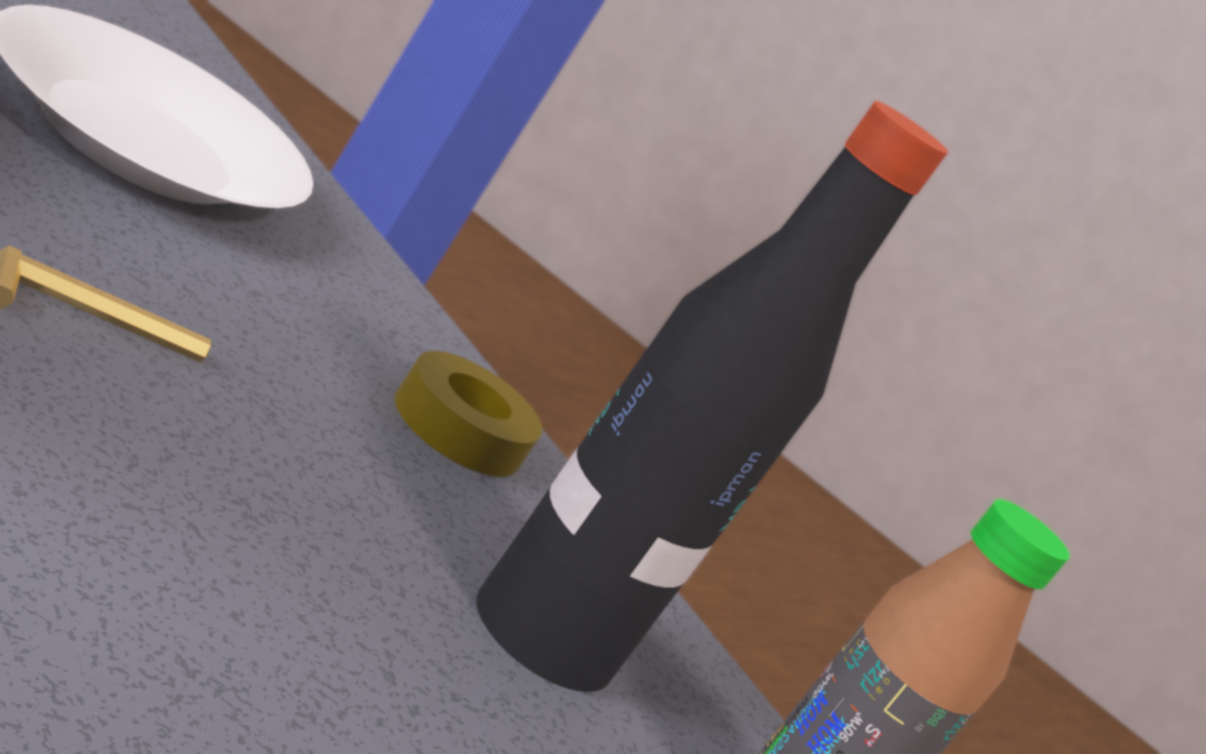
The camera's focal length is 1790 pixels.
(1) Say which is nearer to the lens: the spot at pixel (x=1028, y=496) or the hex key at (x=95, y=303).
Solution: The hex key at (x=95, y=303)
(2) Is the plate at (x=150, y=112) at a shallower depth than the spot at pixel (x=872, y=498)?
Solution: Yes
(3) Camera-to-bottle at (x=699, y=421) range? A rough figure will do.
Solution: Approx. 60 centimetres
(4) quick q: the spot at pixel (x=666, y=415) farther from cam than the spot at pixel (x=1058, y=154)?
Solution: No
(5) Checking: how far is the spot at pixel (x=775, y=590) from my camera right now? A rough figure will do.
Solution: Approx. 311 centimetres
(6) distance camera the spot at pixel (x=1130, y=555)
A rough figure will do.
Solution: Approx. 350 centimetres
(7) Say the depth of the spot at pixel (x=1099, y=510). A rough figure will do.
Solution: Approx. 351 centimetres
